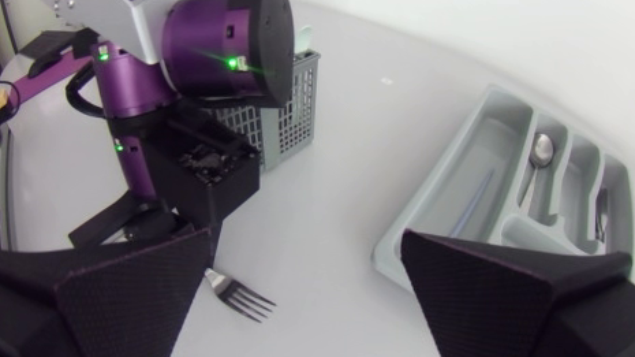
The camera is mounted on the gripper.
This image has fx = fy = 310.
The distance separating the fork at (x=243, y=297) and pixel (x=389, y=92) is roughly 0.388 meters.
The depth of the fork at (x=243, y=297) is 0.248 meters.
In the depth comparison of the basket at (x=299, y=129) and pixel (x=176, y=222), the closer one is pixel (x=176, y=222).
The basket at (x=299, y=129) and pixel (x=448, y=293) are 0.299 meters apart.
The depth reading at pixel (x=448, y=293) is 0.074 meters.
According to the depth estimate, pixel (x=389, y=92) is 0.489 meters from the camera.
